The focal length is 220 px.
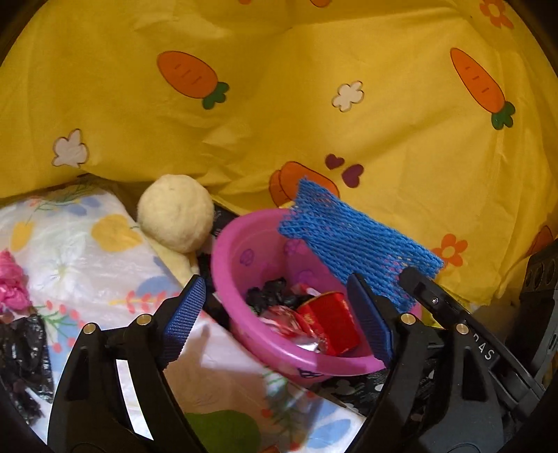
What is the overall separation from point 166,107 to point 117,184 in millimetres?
171

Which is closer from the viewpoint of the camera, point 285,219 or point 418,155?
point 285,219

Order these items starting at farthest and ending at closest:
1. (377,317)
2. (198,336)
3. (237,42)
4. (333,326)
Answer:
(237,42) > (333,326) > (198,336) > (377,317)

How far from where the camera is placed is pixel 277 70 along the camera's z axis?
373mm

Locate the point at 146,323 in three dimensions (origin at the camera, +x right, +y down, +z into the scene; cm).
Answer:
(-5.2, 4.1, 6.6)

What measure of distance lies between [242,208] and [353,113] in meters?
0.335

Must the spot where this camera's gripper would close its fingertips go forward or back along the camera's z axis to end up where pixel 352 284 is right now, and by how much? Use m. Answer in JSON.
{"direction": "back", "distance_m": 0.028}

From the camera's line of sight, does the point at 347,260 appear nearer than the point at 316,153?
Yes

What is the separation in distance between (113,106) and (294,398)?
1.475ft

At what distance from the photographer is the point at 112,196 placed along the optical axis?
28.1 centimetres

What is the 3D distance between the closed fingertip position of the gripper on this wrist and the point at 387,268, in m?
0.098

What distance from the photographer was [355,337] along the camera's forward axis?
0.230 meters

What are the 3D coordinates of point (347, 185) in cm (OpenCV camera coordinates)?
(14.2, -7.3, 40.2)

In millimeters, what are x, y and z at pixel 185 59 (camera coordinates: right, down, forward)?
(-165, -296, 275)

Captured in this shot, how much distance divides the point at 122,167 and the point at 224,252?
0.262 metres

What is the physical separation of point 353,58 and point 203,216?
1.325 ft

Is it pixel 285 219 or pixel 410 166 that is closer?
pixel 285 219

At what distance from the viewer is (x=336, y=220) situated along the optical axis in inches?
8.17

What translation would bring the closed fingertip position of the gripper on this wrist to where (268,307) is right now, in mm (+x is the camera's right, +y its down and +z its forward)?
(-11, 83, 147)

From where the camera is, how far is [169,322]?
72 mm

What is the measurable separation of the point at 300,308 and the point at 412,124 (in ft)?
1.140

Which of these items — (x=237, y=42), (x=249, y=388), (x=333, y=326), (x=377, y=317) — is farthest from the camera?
(x=237, y=42)

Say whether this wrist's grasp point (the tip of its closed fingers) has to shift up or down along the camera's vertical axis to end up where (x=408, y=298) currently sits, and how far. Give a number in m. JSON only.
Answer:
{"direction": "down", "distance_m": 0.027}

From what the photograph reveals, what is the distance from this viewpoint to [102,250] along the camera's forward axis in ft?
0.649

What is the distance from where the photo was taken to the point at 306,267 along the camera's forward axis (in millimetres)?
351

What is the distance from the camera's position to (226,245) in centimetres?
20.4

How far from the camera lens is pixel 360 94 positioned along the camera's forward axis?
11.98 inches
